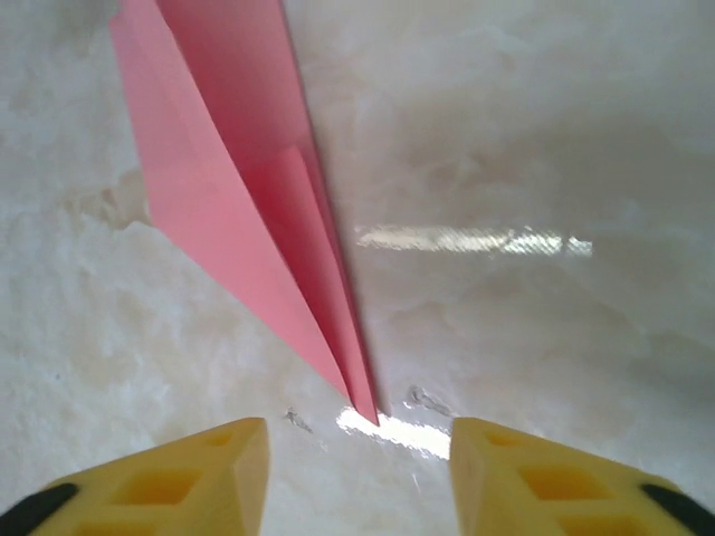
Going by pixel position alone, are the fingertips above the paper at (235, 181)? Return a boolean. false
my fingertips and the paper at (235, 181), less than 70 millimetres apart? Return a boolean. false
